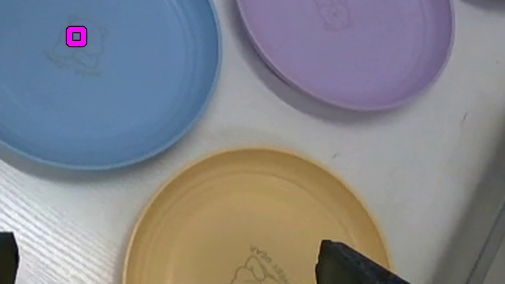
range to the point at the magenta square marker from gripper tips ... 29.6 cm
